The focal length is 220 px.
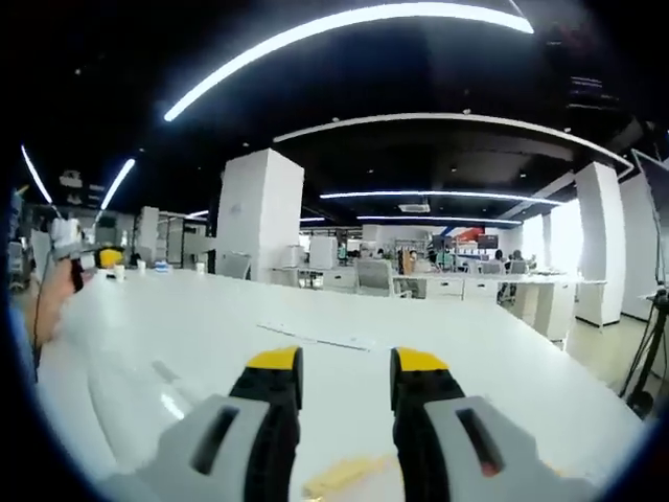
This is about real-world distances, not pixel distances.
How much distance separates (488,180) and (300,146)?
12.243 ft

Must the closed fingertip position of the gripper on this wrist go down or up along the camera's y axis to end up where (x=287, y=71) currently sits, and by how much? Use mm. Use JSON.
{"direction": "up", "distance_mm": 2051}

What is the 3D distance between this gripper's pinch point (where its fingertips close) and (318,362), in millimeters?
271

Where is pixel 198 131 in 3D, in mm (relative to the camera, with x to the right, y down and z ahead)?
(-2332, -1923, 2453)

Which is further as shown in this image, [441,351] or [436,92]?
[436,92]

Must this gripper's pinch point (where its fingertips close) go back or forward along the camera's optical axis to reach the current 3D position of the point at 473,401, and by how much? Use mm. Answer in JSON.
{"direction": "back", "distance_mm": 74}

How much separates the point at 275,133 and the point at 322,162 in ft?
3.810

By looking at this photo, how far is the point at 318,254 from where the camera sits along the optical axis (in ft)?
8.948

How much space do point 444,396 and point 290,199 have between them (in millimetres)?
3818

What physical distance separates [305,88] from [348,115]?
29.25 inches

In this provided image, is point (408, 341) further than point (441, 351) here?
Yes

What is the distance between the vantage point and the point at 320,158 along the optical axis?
3.710 m

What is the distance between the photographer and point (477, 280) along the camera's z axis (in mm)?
2009

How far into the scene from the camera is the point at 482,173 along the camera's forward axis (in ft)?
11.397

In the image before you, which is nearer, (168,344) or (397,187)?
(168,344)

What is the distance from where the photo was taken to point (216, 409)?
48mm

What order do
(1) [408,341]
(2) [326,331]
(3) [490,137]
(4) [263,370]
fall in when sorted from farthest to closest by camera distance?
(3) [490,137] → (2) [326,331] → (1) [408,341] → (4) [263,370]

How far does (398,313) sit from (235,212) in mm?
3262

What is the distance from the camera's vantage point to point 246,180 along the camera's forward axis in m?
3.138

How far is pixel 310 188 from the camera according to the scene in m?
5.028

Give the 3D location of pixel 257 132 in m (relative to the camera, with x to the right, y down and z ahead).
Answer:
(-1.373, -1.871, 2.808)

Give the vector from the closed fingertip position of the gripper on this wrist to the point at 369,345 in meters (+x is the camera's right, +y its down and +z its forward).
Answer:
(0.037, 0.141, 0.314)

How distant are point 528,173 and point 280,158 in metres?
4.662

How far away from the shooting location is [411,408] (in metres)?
0.061

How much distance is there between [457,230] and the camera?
5.050 meters

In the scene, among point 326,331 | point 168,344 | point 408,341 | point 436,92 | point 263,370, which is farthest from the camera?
point 436,92

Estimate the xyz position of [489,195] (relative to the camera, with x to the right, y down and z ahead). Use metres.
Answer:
(3.278, -1.357, 4.167)
